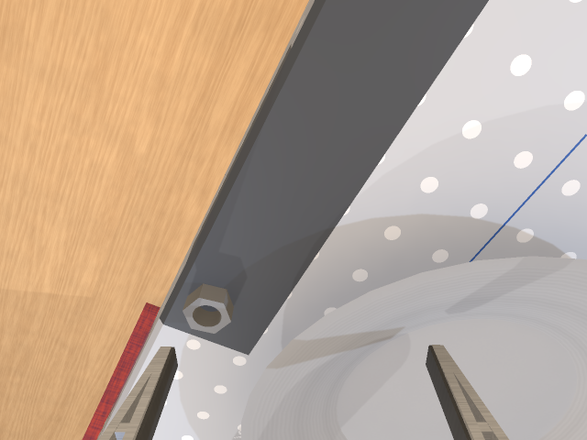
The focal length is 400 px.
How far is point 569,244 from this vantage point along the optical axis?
0.382 ft

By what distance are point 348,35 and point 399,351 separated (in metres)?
0.097

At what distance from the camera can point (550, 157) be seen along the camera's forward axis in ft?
0.339

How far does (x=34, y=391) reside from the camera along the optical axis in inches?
44.97

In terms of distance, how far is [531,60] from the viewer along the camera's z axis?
0.301 feet

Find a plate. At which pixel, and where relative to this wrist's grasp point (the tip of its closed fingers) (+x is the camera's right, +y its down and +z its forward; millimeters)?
[390,334], offset (28, -5, 6)

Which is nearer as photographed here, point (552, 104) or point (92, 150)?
point (552, 104)

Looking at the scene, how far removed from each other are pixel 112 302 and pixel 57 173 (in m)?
0.339

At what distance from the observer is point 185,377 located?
0.473 feet

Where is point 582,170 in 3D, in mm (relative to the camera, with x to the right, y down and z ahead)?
(76, -13, 105)

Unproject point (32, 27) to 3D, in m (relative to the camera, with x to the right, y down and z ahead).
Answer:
(-0.441, -0.326, 0.680)

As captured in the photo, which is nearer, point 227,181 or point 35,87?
point 227,181

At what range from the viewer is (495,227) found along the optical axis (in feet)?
0.373

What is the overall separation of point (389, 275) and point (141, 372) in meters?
0.093

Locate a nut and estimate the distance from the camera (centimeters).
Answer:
[204, 316], 12.6 centimeters

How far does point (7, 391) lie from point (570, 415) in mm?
1411

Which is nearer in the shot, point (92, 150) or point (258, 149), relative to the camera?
point (258, 149)

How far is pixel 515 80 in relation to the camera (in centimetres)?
9.4

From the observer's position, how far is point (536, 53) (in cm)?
9.1
